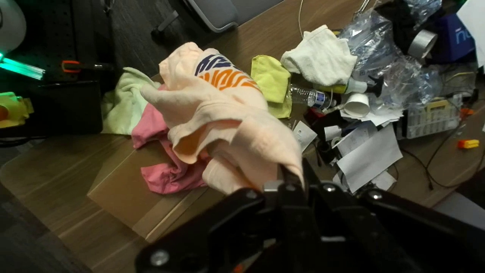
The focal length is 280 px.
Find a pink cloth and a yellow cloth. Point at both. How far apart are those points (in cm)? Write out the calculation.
Pink cloth: at (171, 178), depth ≈ 67.9 cm
Yellow cloth: at (270, 75), depth ≈ 98.5 cm
Gap in the image plane ≈ 42.1 cm
Depth gap = 98.5 − 67.9 = 30.6 cm
Total distance = √(gap in the image plane² + depth gap²) = √(42.1² + 30.6²) = 52.0 cm
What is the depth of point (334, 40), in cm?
100.6
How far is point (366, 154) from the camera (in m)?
1.159
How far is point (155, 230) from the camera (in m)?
0.727
